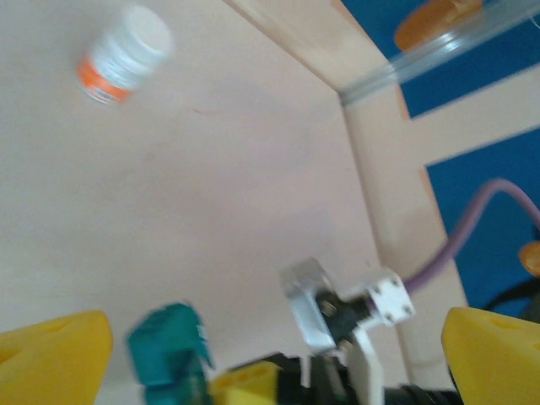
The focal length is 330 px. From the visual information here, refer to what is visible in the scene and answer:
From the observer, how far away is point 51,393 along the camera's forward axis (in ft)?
0.233

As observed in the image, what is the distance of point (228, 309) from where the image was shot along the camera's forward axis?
1.084ft

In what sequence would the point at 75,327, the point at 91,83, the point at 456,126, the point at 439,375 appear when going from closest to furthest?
1. the point at 75,327
2. the point at 91,83
3. the point at 439,375
4. the point at 456,126

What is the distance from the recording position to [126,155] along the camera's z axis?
295 mm

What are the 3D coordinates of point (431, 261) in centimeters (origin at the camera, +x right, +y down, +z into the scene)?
(7.8, 2.9, 16.1)

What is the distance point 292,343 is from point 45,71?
36.3 centimetres

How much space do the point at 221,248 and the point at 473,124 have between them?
58.9 centimetres

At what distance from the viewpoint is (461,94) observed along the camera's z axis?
67.8 cm

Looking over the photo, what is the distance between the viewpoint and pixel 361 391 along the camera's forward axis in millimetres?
168

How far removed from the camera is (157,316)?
0.169 metres

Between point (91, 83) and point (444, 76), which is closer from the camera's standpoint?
point (91, 83)

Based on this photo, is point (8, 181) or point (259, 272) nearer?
point (8, 181)

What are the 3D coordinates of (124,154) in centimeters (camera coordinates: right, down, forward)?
(-13.0, -4.2, 29.3)

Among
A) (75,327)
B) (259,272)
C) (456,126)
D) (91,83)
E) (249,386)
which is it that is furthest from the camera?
(456,126)

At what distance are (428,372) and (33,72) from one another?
760mm

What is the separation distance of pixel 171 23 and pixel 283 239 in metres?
0.301

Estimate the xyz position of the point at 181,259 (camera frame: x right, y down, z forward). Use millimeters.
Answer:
(-82, 53, 306)

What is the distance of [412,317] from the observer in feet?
2.206

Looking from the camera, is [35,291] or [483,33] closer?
[35,291]

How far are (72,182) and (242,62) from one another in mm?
334

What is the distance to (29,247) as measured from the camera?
21.6 cm

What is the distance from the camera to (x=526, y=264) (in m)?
0.575

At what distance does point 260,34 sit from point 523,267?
2.016 ft
